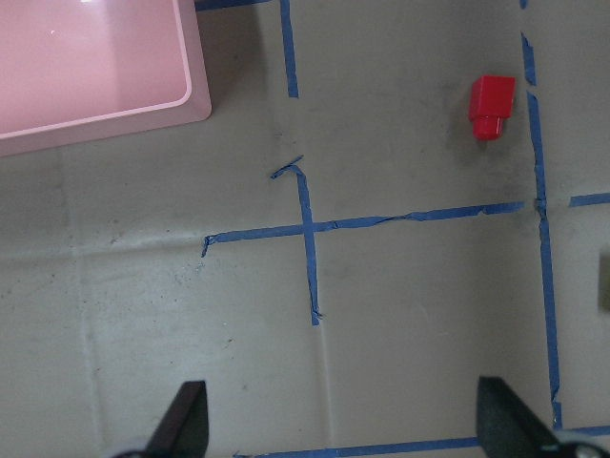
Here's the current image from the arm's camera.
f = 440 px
- I need to know if pixel 176,299 is closer than 10 inches to the camera.
- no
- I'd like the distance from the camera to pixel 210,220. Measure in inches.
- 18.3 inches
- depth of pixel 391,146
Measure in inches.
- 17.8 inches
- How far would I have to move to get from pixel 210,220 to pixel 440,243 in a straight line in inches?
- 9.5 inches
- What distance is pixel 324,85 from the camera at in inches?
- 17.8 inches
- Find out if pixel 440,243 is farther than 9 inches from the camera
- yes
- distance from camera to pixel 569,162 in inches?
- 17.6 inches
